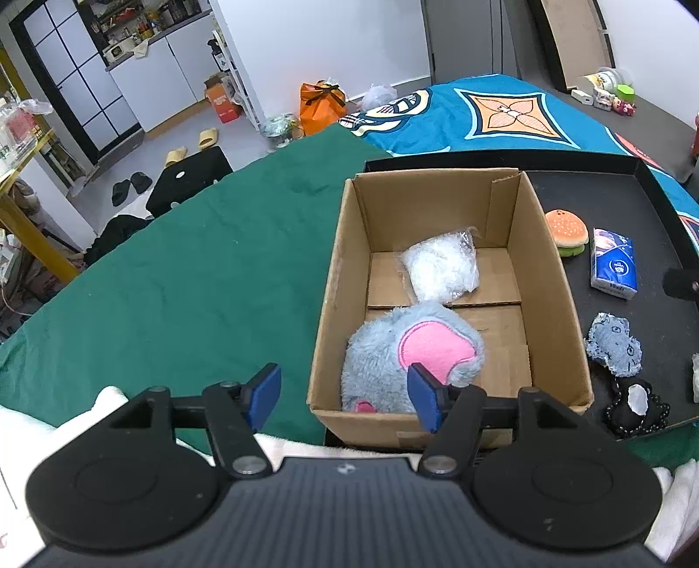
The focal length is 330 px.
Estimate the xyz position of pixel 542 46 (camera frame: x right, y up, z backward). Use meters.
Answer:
(0.468, 0.582, -0.492)

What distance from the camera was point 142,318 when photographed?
0.380 m

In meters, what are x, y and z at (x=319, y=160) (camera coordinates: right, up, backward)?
(-0.039, 0.203, -0.471)

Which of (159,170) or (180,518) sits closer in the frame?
(180,518)

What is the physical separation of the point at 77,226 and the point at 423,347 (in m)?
1.823

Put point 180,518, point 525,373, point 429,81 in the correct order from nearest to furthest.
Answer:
point 180,518 < point 525,373 < point 429,81

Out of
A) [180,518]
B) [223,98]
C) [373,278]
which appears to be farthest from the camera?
[223,98]

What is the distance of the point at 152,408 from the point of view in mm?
80

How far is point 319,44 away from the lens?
1.103m

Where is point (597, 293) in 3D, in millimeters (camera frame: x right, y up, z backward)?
(250, -2, -250)

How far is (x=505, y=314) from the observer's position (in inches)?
10.20

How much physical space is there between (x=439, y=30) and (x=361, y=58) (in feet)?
1.394

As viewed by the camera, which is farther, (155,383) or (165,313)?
(165,313)

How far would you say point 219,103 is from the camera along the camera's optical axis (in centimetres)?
162.6

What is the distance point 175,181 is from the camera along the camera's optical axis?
100.7 cm

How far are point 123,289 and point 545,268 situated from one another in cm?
53.5

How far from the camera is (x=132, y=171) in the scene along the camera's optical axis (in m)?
1.785

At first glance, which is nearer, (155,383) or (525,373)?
(525,373)

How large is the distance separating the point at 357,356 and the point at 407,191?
152mm

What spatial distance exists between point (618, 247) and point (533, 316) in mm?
149

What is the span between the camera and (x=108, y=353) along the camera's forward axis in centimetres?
36.2

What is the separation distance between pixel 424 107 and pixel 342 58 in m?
1.020

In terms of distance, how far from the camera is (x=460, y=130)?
0.437 meters
